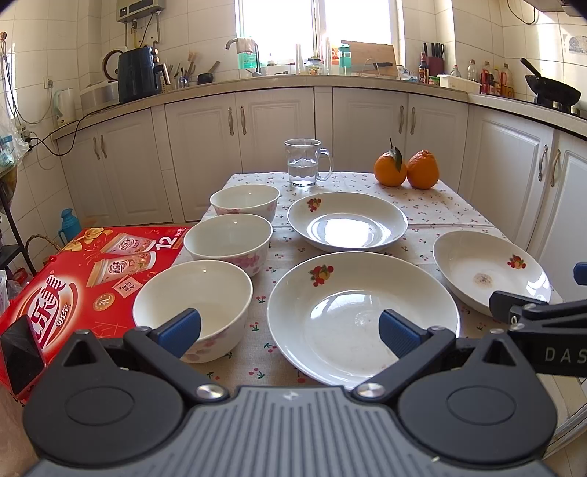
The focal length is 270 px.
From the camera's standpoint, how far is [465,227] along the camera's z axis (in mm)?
419

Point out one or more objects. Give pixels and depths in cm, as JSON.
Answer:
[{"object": "red carton", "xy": [73, 278], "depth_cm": 36.9}]

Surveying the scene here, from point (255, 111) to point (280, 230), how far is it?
976 mm

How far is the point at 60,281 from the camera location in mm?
361

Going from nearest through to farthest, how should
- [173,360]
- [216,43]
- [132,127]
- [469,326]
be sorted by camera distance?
1. [173,360]
2. [469,326]
3. [132,127]
4. [216,43]

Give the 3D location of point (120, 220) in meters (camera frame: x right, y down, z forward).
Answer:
(-1.066, -0.165, 1.477)

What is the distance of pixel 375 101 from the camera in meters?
1.122

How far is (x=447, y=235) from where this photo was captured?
0.335 meters

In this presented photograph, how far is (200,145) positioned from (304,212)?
104.1cm

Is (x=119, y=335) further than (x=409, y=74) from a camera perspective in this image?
No

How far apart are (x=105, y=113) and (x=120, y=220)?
67.5cm

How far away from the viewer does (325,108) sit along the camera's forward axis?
3.782 feet

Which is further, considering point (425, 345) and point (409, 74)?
point (409, 74)

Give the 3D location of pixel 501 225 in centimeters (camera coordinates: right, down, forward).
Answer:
(95.7, -9.8, 96.7)

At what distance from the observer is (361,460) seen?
3.8cm

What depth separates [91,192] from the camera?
4.472ft

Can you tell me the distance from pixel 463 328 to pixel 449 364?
8.18 inches

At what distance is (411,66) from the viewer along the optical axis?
135.9cm
